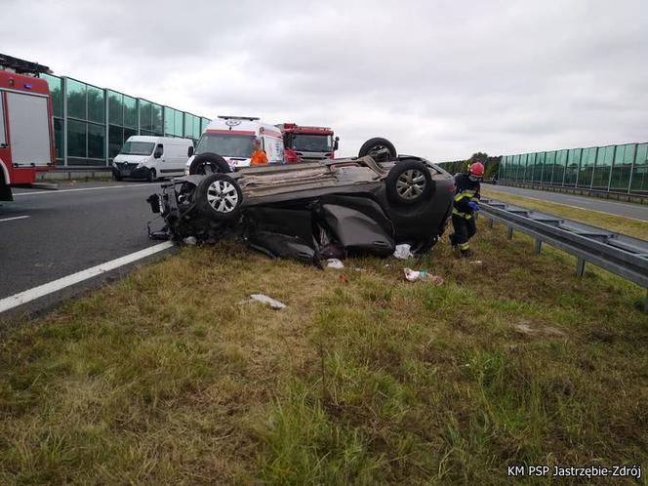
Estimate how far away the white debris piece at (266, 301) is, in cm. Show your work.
Edge pixels: (250, 294), (285, 308)
True span ~ 31.5 cm
Span in pixels = sqrt((285 - 250)**2 + (308 - 294)**2) = 38 px
Focal length ~ 480 px
Distance from the camera = focal length * true span / span in pixels = 480 * 31.5 / 38 = 397.9 cm
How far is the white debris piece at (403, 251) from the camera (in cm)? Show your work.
Edge pixels: (392, 255), (413, 255)
True span ~ 27.4 cm
Span in pixels = 413 - 392 = 21 px
Distance from the camera = focal length * true span / span in pixels = 480 * 27.4 / 21 = 626.3 cm
